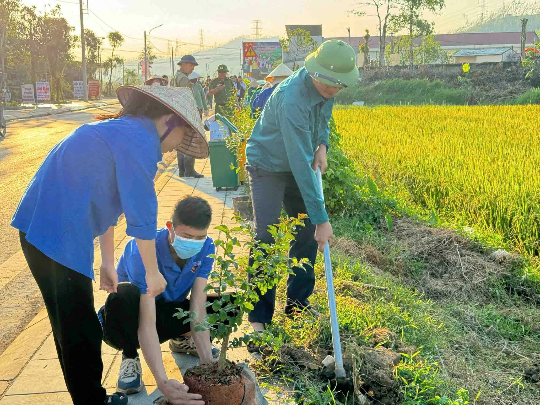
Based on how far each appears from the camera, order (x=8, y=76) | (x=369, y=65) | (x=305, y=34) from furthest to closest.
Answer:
(x=369, y=65) > (x=8, y=76) > (x=305, y=34)

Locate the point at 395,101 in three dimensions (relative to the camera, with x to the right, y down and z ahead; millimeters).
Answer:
(6979, -5641, 28953)

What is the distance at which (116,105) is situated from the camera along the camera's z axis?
113ft

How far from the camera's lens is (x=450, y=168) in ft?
20.5

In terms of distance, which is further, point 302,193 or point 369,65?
point 369,65

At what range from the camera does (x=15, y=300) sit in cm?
387

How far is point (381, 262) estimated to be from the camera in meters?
4.53

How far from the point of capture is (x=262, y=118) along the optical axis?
2982 millimetres

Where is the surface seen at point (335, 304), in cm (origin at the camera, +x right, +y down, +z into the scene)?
(32, 50, 254)

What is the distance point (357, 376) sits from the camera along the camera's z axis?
2428 mm

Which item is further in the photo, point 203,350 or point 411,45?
point 411,45

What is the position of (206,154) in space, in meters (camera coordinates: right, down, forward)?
(-0.27, -0.21, 2.21)

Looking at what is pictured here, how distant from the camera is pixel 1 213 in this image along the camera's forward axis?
6.28 metres

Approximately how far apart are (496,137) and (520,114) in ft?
16.1

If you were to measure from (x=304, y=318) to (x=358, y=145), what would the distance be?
5.69 m

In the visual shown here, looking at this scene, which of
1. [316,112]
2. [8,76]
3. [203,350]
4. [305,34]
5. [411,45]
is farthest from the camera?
[411,45]

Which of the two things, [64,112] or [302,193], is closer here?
[302,193]

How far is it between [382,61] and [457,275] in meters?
37.6

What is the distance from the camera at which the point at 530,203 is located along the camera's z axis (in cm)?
490

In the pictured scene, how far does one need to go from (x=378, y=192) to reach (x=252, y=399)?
4.12 metres

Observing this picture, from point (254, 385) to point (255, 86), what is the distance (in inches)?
408

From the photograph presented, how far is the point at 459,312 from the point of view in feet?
12.4

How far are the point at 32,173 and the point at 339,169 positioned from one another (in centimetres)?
581
